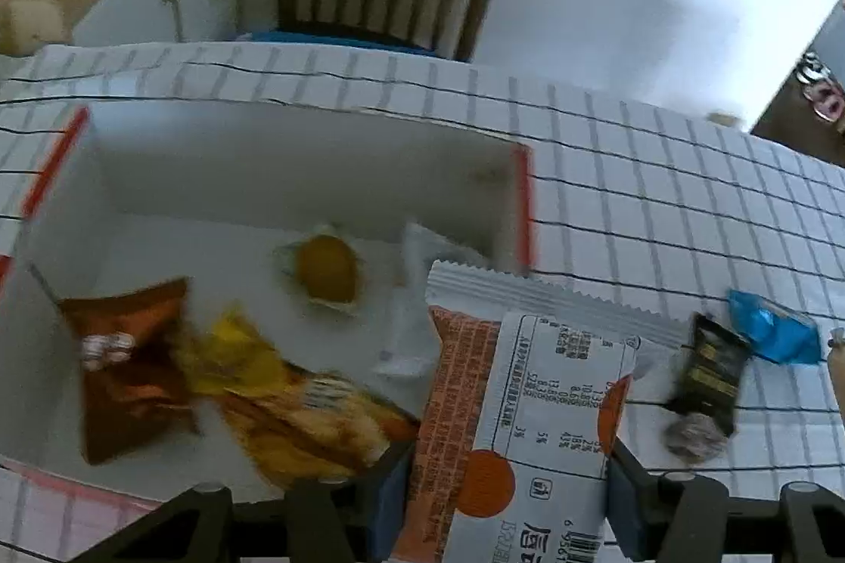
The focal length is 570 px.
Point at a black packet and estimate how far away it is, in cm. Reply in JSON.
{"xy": [707, 387], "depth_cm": 35.8}
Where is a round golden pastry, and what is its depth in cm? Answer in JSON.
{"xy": [329, 271], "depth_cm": 32.5}
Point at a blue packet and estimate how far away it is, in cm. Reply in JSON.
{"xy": [783, 335], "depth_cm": 38.5}
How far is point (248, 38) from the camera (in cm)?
89.7
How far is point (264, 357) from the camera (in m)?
0.29
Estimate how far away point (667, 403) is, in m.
0.37
